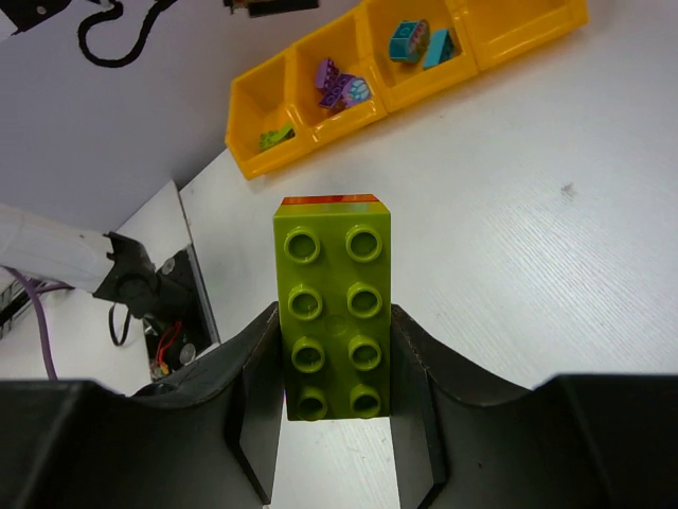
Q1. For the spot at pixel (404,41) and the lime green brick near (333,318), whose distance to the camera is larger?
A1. spot at pixel (404,41)

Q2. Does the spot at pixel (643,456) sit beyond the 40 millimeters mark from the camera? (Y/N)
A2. N

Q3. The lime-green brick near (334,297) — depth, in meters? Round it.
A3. 0.11

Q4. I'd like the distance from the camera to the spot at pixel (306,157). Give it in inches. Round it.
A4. 25

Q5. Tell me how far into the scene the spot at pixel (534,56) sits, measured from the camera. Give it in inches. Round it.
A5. 20

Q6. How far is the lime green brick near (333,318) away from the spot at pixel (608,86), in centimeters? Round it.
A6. 47

